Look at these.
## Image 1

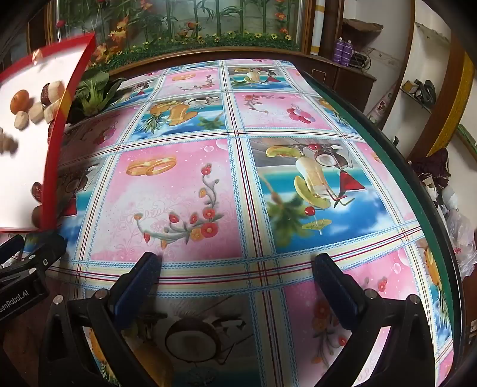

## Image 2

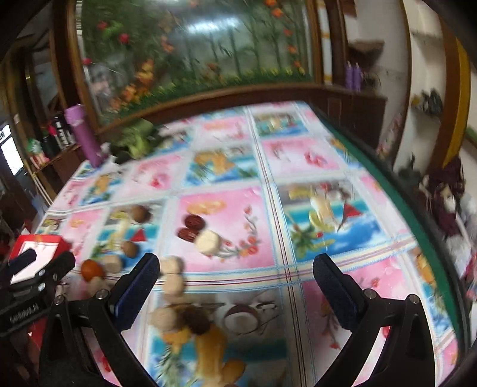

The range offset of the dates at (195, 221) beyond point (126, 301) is 5.6 in.
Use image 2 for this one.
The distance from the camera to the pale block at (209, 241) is 7.2 in.
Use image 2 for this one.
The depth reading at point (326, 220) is 7.7 in.
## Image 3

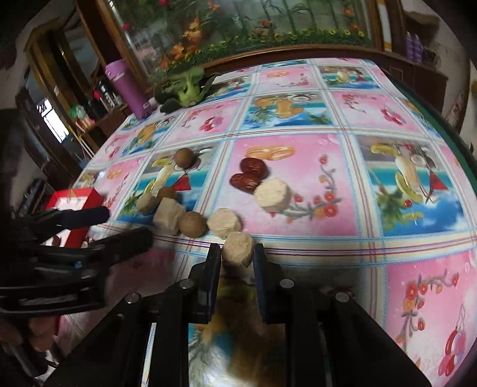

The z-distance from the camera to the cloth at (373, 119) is 6.8 in.
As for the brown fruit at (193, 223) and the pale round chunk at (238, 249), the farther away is the brown fruit.
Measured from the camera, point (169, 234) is 6.2 in away.
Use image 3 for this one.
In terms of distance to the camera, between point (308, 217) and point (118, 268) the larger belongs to point (118, 268).
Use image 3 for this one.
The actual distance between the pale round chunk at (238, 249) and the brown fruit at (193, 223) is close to 1.7 in.
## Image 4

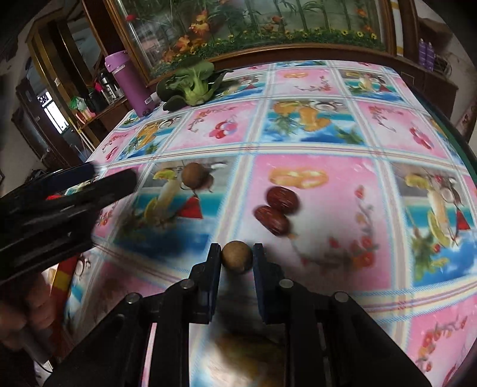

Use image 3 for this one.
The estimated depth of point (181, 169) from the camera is 8.4 in.
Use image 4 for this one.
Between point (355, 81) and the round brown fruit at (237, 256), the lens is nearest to the round brown fruit at (237, 256).
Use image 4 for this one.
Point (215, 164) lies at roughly 7.6 in from the camera.
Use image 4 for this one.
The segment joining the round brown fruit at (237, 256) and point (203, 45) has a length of 51.2 in.
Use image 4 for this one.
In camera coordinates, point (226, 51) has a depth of 34.2 in.
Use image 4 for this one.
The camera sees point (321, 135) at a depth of 7.0 in.
